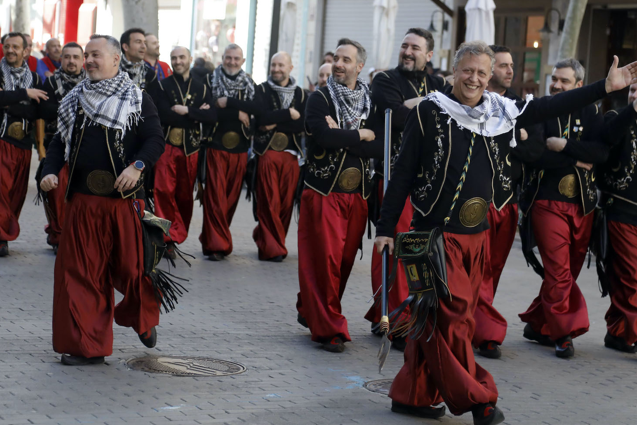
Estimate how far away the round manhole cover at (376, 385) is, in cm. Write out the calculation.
Endpoints: (364, 382), (390, 388)
Real size ≈ 15.0 cm
Size in pixels = √((390 − 364)² + (388 − 382)²) = 27 px
Focal length ≈ 1130 px
Depth = focal length × real size ÷ size in pixels = 1130 × 15.0 ÷ 27 = 627.8 cm
